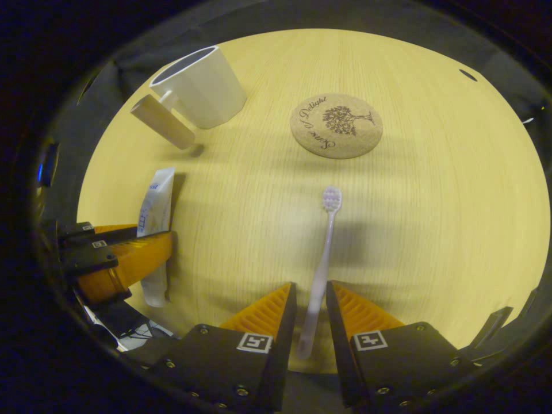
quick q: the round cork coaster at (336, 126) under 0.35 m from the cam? Yes.
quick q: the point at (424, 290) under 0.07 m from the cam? No.
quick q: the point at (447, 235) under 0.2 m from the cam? Yes.
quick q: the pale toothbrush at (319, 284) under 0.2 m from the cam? Yes.
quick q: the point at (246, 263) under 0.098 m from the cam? No.
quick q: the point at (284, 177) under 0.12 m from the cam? No.
